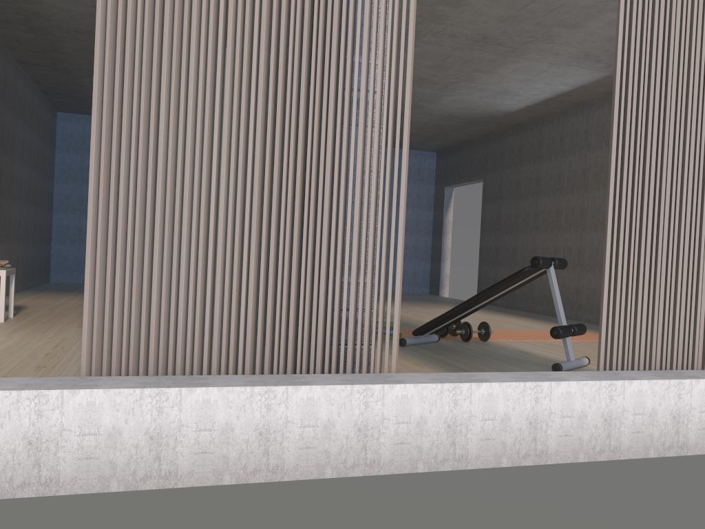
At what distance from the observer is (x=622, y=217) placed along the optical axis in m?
2.60

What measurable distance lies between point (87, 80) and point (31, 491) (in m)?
7.28

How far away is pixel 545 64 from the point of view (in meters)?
6.33

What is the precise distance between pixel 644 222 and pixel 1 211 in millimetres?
6619

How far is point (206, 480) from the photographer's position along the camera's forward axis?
191 cm

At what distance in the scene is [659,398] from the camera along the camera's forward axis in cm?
243

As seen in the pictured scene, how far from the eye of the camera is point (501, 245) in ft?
31.1

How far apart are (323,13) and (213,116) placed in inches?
21.8

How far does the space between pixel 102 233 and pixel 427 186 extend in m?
10.2

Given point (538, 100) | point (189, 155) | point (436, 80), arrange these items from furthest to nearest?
point (538, 100) → point (436, 80) → point (189, 155)

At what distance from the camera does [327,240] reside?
7.32ft

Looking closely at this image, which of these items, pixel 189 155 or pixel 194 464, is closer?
pixel 194 464

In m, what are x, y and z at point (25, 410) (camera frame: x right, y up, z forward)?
(-0.94, -0.42, 1.75)

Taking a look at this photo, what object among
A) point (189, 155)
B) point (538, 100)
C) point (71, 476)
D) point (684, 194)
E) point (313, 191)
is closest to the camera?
point (71, 476)

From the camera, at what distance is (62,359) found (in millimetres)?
3579

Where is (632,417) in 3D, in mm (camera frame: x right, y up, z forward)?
(1098, -601, 2396)

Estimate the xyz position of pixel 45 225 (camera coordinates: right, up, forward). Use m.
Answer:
(-4.72, 0.60, 9.39)

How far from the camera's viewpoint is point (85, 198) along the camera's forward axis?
396 inches

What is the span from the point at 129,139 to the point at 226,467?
1114 mm

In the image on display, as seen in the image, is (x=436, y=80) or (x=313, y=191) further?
(x=436, y=80)

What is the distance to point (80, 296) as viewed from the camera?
7661 mm

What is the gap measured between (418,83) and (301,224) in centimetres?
547

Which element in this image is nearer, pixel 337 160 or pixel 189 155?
pixel 189 155
